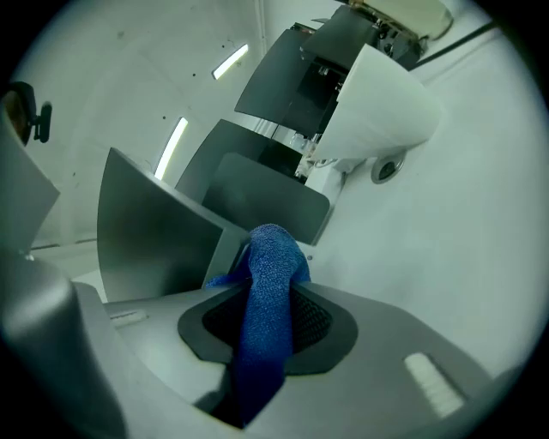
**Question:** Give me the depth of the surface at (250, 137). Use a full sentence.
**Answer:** Looking through the camera, the surface at (250, 137) is about 44.7 cm away.

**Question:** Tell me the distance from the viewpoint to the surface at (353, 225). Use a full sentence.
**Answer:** The surface at (353, 225) appears at a camera distance of 19.8 cm.

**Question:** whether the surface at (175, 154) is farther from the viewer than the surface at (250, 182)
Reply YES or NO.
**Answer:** YES.

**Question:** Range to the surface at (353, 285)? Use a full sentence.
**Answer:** The camera sees the surface at (353, 285) at a depth of 14.3 cm.

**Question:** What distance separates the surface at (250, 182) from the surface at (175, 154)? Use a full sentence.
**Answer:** The distance from the surface at (250, 182) to the surface at (175, 154) is 319.5 cm.

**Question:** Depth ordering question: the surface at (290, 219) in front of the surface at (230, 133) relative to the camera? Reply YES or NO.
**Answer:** YES.

